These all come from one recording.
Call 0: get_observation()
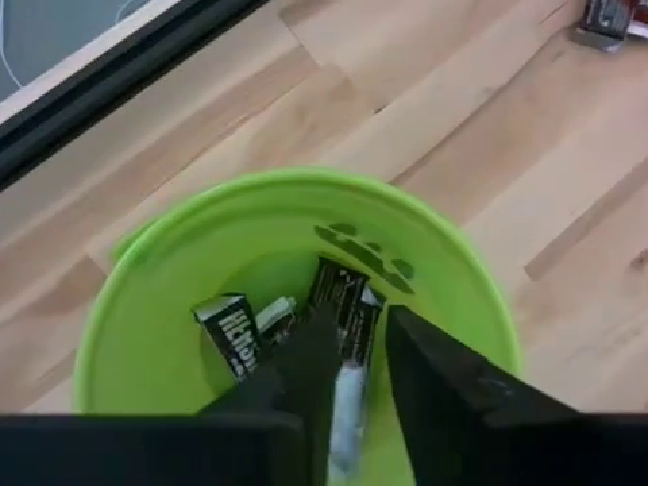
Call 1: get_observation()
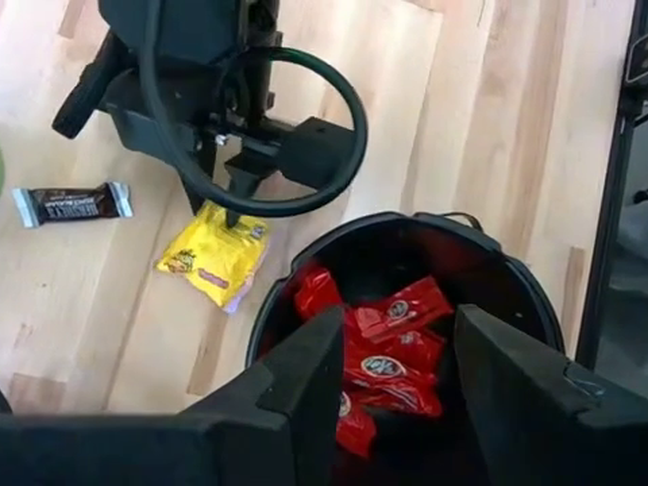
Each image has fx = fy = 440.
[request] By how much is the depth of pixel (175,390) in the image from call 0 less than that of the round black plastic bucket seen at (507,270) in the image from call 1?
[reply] 5.1 cm
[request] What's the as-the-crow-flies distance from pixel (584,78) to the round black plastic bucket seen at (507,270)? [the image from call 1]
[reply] Approx. 26.9 cm
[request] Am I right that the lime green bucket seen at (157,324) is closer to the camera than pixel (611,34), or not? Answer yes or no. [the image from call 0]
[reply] Yes
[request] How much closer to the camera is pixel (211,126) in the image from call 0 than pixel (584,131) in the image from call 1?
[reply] 12.9 cm
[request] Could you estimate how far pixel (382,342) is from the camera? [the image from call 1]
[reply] Approx. 32.8 cm
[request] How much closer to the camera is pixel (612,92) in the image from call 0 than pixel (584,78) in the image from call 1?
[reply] 10.9 cm
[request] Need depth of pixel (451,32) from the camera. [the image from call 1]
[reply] Approx. 39.6 cm
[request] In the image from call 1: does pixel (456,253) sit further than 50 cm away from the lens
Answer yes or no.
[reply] No
